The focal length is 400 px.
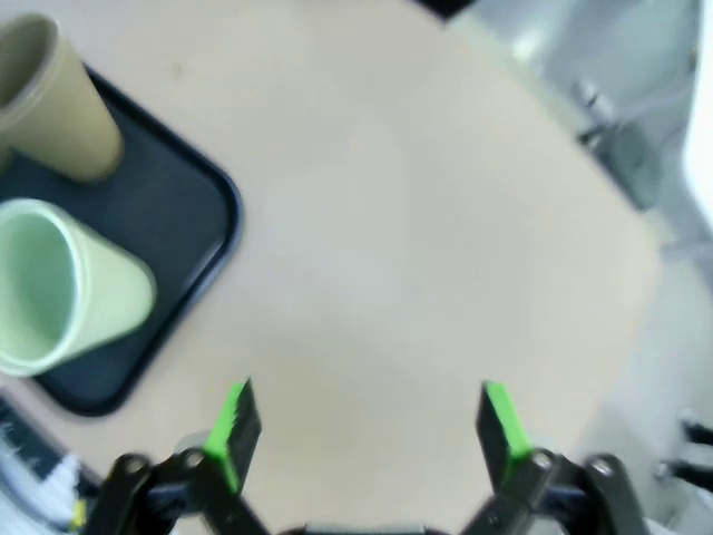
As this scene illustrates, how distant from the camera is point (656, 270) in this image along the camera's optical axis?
0.441m

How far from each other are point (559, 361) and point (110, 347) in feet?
1.466

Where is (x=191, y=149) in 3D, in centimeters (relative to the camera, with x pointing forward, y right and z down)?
(31.4, -14.4, -11.1)

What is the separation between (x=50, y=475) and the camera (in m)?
0.387

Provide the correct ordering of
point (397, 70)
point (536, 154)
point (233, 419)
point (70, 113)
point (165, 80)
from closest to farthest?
point (233, 419) → point (70, 113) → point (165, 80) → point (397, 70) → point (536, 154)

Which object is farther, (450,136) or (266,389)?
(450,136)

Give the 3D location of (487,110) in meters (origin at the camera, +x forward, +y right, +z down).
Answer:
(0.392, 0.139, -0.181)

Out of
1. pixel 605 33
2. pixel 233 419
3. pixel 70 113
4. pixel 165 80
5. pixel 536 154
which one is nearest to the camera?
pixel 233 419

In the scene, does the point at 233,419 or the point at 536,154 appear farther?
the point at 536,154

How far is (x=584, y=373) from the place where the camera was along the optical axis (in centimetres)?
40.5

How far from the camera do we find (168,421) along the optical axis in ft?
1.018

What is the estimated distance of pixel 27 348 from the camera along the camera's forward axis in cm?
16.4

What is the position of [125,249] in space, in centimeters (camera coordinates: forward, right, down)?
(30.8, -20.1, -2.6)

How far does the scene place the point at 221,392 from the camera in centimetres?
32.2

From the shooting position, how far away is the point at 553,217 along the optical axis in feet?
1.320

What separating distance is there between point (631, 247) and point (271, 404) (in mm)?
459

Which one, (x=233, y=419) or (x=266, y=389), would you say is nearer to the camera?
(x=233, y=419)

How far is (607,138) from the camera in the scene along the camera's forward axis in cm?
103.9

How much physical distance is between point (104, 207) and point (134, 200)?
0.031 metres

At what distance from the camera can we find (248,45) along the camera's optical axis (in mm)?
341

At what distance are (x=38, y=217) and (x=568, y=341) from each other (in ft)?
1.562

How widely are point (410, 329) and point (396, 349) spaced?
0.022 m

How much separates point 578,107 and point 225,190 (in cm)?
170.7
